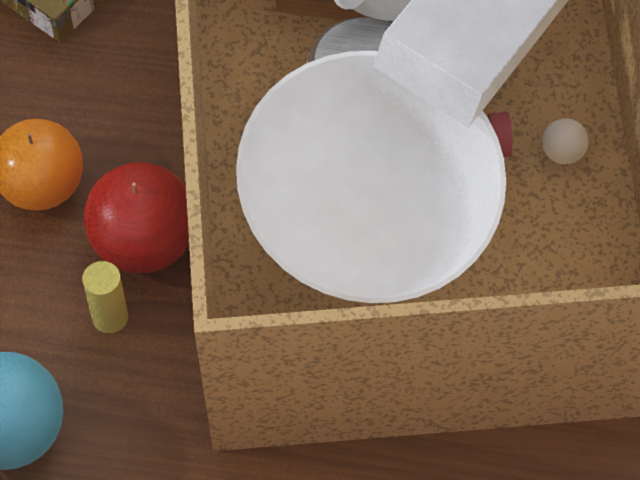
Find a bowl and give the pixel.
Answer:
[367,182]

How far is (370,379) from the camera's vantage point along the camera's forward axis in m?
1.350

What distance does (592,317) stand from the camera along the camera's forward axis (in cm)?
130.0

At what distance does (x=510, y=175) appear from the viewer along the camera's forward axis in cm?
151.5

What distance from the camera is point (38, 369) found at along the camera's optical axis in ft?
4.563

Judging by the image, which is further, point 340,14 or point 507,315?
point 340,14

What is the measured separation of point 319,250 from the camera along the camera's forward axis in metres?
1.379

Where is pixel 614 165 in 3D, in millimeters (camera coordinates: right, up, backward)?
(199, 50, -1517)

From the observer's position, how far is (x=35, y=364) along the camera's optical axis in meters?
1.394

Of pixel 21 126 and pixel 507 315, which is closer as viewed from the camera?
pixel 507 315

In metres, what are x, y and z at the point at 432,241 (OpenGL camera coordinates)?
(0.069, -0.001, -1.386)

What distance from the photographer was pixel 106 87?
155.9 cm

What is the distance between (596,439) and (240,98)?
0.345 metres

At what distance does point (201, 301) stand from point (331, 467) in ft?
0.614

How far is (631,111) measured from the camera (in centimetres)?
149.1

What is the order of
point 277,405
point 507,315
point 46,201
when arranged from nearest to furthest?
1. point 507,315
2. point 277,405
3. point 46,201

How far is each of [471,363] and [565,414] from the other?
107 mm

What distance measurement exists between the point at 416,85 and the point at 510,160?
0.535 ft
